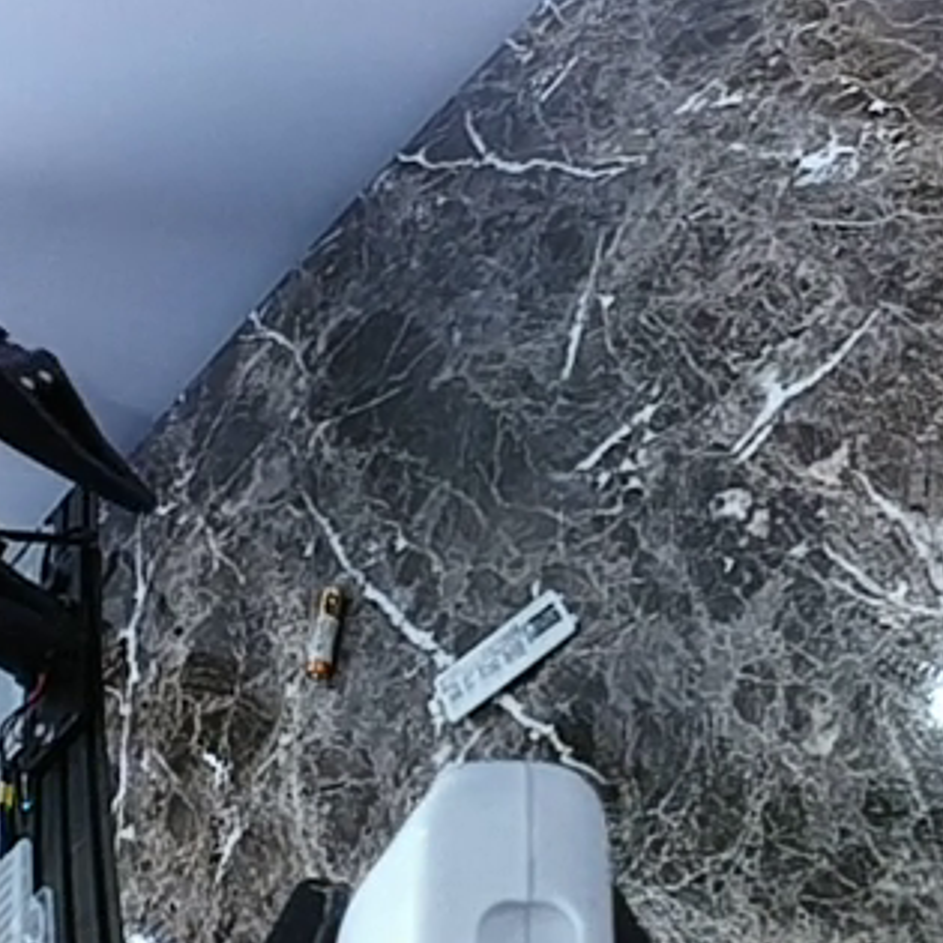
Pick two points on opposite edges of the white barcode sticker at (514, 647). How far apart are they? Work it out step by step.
True span ≈ 5.9 cm
Endpoints: (435, 709), (566, 608)
Apparent span = √((566 − 435)² + (709 − 608)²) = 165 px
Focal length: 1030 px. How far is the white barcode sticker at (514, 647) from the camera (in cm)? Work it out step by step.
Depth = focal length × true span ÷ apparent span = 1030 × 5.9 ÷ 165 = 36.8 cm
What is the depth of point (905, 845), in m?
0.219
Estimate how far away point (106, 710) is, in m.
0.554
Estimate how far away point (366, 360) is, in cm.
57.6
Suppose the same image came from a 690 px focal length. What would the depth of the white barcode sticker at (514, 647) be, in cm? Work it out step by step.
Depth = focal length × true span ÷ apparent span = 690 × 5.9 ÷ 165 = 24.7 cm
